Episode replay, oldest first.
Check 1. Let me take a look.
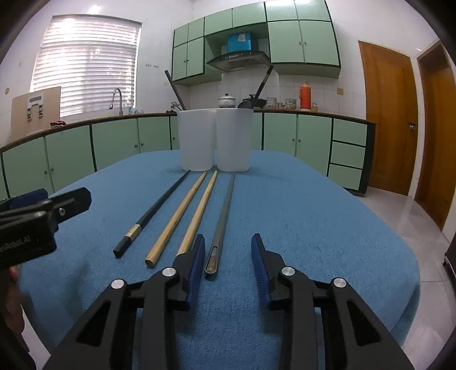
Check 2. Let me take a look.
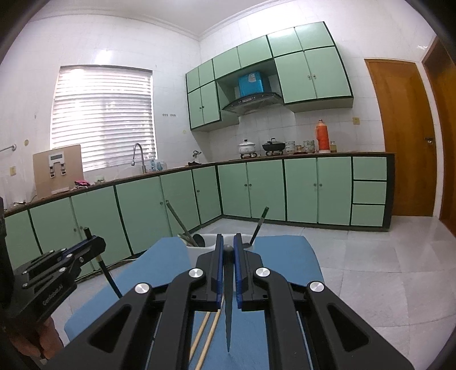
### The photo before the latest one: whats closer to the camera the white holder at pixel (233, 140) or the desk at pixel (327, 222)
The white holder at pixel (233, 140) and the desk at pixel (327, 222) differ in depth, and the closer of them is the desk.

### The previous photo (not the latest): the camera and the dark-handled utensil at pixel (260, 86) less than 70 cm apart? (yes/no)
Yes

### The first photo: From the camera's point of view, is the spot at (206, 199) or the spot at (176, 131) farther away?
Of the spot at (176, 131) and the spot at (206, 199), the more remote from the camera is the spot at (176, 131).

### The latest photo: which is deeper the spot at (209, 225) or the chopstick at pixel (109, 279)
Seen from the camera, of the spot at (209, 225) and the chopstick at pixel (109, 279) the further one is the spot at (209, 225).

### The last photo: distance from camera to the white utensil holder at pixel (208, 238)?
Relative to the camera, the white utensil holder at pixel (208, 238) sits at a depth of 41.6 cm.

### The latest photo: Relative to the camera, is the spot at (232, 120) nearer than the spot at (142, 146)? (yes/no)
No

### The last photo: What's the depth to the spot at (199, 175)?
Seen from the camera, the spot at (199, 175) lies at a depth of 213.3 cm.

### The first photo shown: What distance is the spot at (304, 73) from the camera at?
The distance from the camera to the spot at (304, 73) is 166.5 cm.

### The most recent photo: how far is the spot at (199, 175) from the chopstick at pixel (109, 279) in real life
The chopstick at pixel (109, 279) and the spot at (199, 175) are 201.7 cm apart.

